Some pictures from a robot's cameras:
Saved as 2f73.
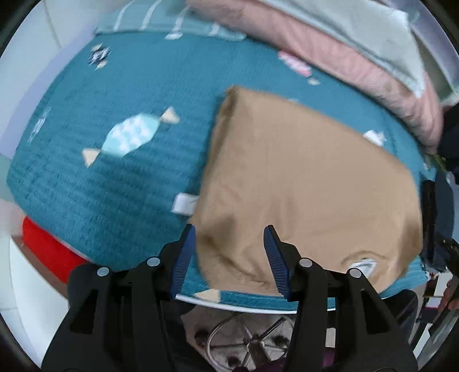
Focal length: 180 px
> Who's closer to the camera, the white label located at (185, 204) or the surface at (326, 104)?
The white label located at (185, 204)
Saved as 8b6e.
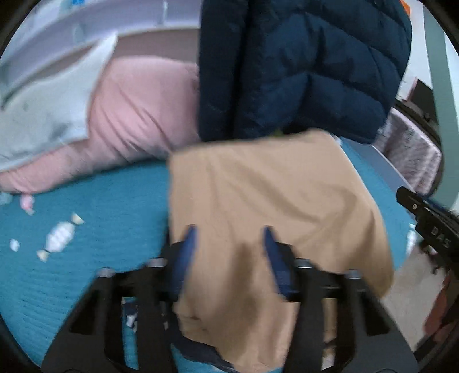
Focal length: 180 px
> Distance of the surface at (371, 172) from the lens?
52.9 centimeters
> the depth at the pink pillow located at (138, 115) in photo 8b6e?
33.5 centimeters
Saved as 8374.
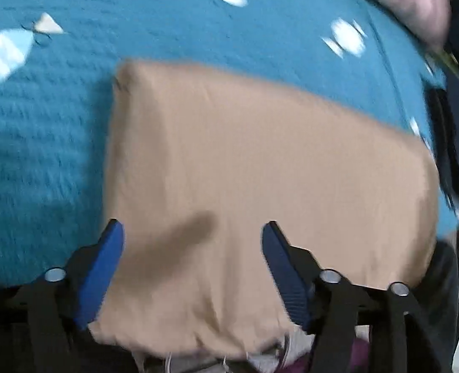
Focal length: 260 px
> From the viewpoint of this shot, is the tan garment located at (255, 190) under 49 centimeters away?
Yes
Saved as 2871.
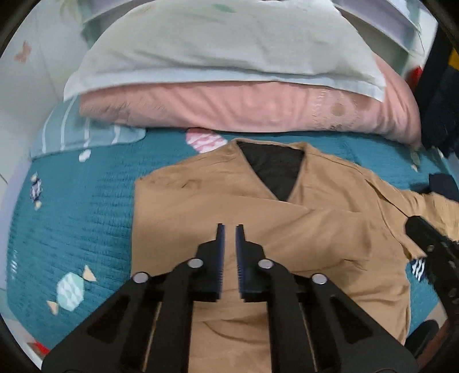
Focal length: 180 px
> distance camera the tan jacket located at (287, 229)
22.7 centimeters
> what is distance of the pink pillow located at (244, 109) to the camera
32.1 centimeters
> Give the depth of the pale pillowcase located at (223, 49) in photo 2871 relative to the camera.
25.1 centimeters
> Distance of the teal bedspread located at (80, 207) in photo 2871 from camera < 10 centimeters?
No
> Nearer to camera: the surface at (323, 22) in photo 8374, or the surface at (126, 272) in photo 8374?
The surface at (126, 272) in photo 8374
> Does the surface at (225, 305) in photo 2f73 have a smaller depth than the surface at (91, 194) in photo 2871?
Yes
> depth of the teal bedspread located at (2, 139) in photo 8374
15.3 centimeters
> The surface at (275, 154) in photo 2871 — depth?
31.1 centimeters
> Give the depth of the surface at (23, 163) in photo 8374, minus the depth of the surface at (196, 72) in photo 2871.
-11.2 centimeters
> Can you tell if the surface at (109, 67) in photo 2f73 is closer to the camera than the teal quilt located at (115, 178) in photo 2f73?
No
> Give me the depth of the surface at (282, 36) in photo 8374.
30.4 centimeters
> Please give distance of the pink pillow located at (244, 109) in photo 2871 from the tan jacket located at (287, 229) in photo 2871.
23.4 centimeters
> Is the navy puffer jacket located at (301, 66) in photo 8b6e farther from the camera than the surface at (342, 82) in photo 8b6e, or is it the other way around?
The surface at (342, 82) in photo 8b6e
